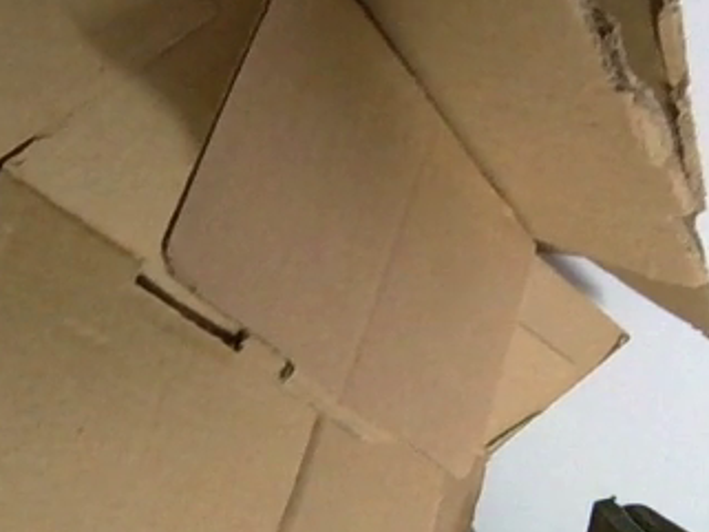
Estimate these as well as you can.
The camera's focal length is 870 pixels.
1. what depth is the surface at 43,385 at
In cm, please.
approx. 12.4 cm
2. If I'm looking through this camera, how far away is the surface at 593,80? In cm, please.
approx. 11.1 cm
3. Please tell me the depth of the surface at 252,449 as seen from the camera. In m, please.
approx. 0.163 m
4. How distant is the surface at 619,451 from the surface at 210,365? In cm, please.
approx. 21.5 cm
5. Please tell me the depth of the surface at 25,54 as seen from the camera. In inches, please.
approx. 4.0 in
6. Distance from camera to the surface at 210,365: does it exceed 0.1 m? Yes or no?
yes
